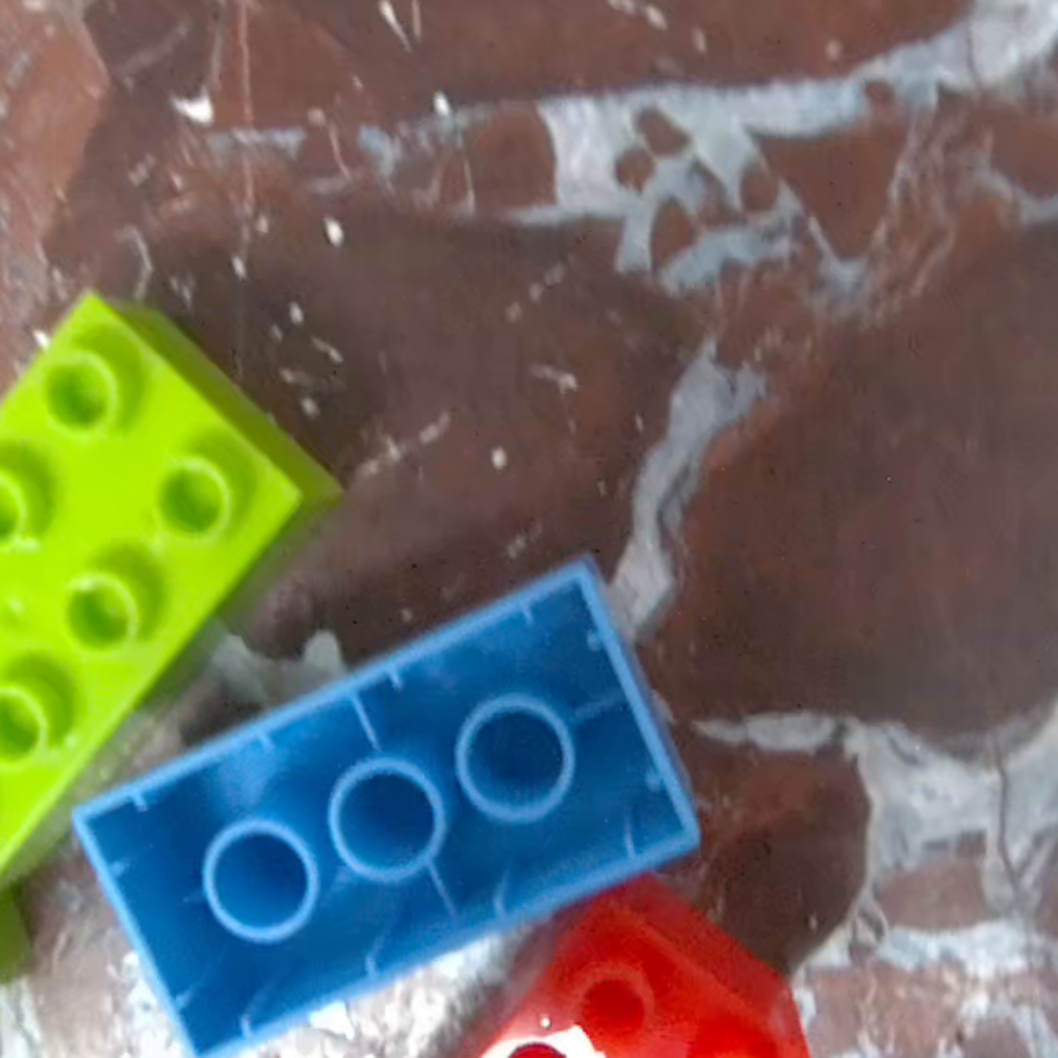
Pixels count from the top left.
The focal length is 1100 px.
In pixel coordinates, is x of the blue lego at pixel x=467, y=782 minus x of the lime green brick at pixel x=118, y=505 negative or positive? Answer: positive
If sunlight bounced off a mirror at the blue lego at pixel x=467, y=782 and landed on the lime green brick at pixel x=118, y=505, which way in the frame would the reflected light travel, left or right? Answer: left
